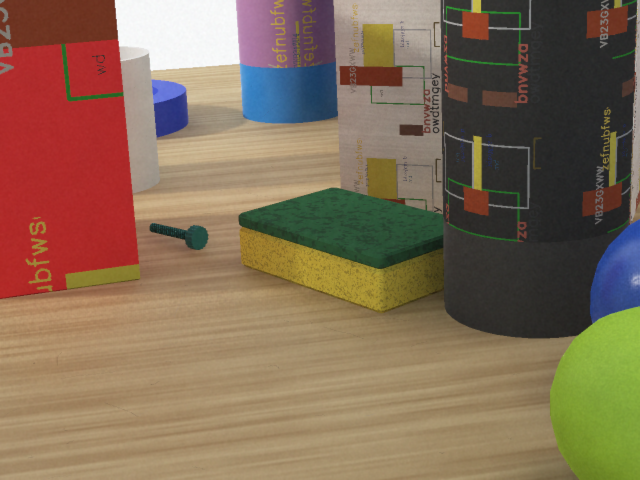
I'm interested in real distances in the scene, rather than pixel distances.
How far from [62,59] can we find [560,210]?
0.22 meters

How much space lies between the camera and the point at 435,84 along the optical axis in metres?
0.64

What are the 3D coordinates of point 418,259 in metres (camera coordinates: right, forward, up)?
(0.042, 0.533, -0.008)

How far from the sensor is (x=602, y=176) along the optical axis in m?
0.48

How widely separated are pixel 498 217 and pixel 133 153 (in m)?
0.30

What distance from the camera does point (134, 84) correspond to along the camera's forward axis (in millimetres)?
712

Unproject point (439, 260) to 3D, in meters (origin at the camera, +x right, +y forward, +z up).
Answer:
(0.052, 0.541, -0.009)

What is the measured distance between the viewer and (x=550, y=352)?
479 millimetres

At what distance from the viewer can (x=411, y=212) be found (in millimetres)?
574

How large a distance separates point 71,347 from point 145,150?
24.3 centimetres

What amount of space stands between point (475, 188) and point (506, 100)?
0.04 m

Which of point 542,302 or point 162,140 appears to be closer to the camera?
point 542,302

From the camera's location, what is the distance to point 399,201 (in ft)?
2.17

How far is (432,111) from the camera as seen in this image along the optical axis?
2.103ft

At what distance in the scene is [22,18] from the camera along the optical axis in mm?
531

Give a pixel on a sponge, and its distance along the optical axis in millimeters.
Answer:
(348,247), 530 millimeters

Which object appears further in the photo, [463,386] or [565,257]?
[565,257]

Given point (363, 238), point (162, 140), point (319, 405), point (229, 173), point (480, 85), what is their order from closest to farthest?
point (319, 405) < point (480, 85) < point (363, 238) < point (229, 173) < point (162, 140)
